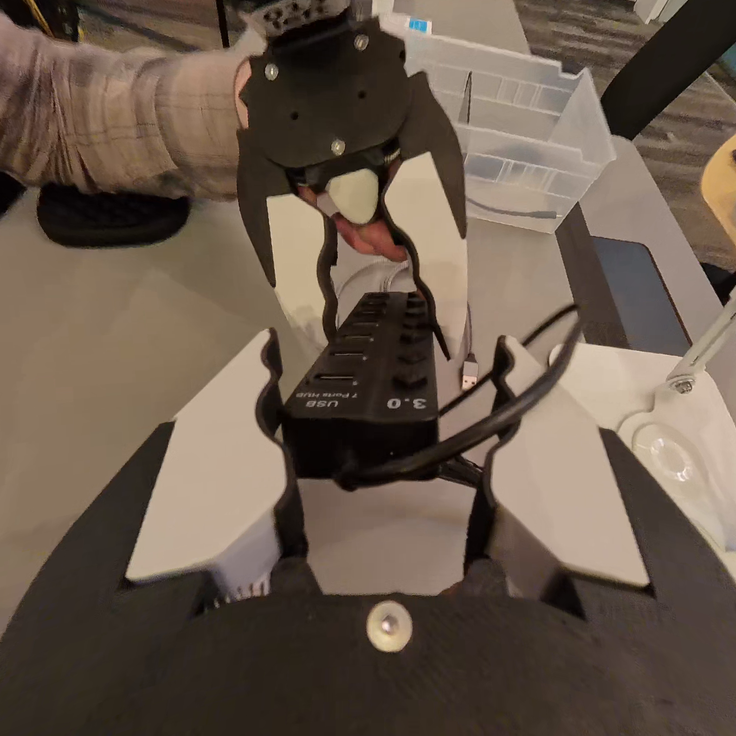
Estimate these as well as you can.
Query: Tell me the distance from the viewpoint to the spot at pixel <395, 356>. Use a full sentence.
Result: The spot at pixel <395, 356> lies at roughly 138 millimeters from the camera.
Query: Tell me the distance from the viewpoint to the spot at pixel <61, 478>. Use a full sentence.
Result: The spot at pixel <61, 478> lies at roughly 260 millimeters from the camera.
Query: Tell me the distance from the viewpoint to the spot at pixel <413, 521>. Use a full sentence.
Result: The spot at pixel <413, 521> lies at roughly 262 millimeters from the camera.
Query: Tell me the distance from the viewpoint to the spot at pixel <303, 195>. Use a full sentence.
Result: The spot at pixel <303, 195> lies at roughly 193 millimeters from the camera.
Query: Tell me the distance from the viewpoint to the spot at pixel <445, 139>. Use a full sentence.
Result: The spot at pixel <445, 139> lies at roughly 162 millimeters from the camera.
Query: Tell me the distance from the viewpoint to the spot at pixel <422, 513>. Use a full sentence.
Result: The spot at pixel <422, 513> lies at roughly 265 millimeters from the camera.
